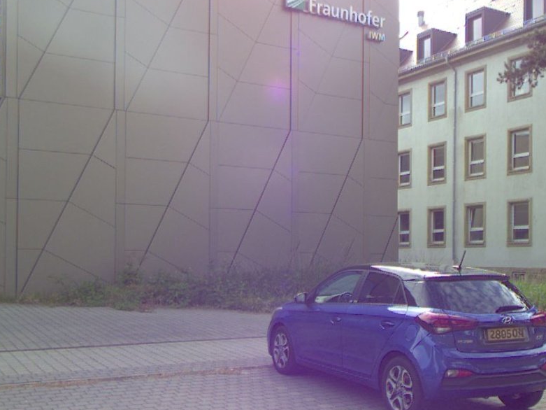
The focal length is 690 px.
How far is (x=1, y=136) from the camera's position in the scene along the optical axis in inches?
683

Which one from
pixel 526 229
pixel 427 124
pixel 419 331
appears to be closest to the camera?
pixel 419 331

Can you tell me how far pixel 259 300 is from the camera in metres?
16.1

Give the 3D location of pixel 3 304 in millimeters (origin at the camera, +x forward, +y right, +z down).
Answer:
(15241, -5972, 2107)

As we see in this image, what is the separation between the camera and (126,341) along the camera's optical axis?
10.7 m

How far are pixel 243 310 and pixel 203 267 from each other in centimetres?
375

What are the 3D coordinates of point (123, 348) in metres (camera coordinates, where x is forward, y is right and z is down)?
(10.11, -2.21, 2.03)

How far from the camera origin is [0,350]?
9.72 m

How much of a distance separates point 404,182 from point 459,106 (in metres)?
5.75

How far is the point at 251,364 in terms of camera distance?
920cm

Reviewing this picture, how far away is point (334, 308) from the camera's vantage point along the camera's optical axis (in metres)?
7.69

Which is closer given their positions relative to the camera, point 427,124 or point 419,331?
point 419,331

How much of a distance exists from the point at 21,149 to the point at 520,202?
30.3 meters

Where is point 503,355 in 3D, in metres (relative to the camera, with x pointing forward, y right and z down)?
(6.49, 2.20, 1.39)

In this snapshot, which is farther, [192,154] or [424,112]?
[424,112]

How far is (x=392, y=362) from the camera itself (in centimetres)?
662

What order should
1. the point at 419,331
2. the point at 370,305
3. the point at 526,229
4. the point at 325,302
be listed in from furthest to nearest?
1. the point at 526,229
2. the point at 325,302
3. the point at 370,305
4. the point at 419,331

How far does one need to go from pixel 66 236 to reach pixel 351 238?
29.8 feet

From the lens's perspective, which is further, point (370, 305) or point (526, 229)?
point (526, 229)

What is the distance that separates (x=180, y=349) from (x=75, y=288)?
7601mm

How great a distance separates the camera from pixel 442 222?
38034mm

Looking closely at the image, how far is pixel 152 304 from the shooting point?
15.8 metres

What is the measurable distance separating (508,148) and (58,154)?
941 inches
